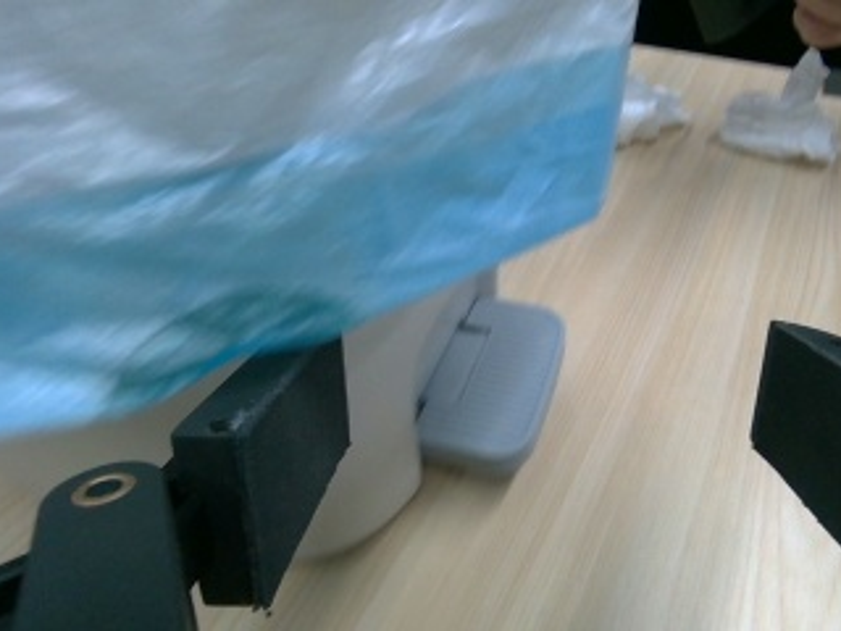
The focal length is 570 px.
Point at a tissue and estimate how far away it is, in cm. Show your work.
Position in the image: (773, 124)
Edge pixels: (724, 123), (819, 106)
Span in the image = sqrt((819 - 724)^2 + (123 - 106)^2) = 97 px
Actual span: about 6.1 cm
Distance from the camera = focal length * actual span / span in the image = 570 * 6.1 / 97 = 35.8 cm
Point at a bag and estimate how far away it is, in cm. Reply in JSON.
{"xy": [240, 166], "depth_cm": 8.8}
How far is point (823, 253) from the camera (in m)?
0.289
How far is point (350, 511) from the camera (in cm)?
16.3
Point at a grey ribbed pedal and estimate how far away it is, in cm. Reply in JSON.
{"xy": [492, 385], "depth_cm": 19.4}
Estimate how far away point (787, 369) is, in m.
0.092
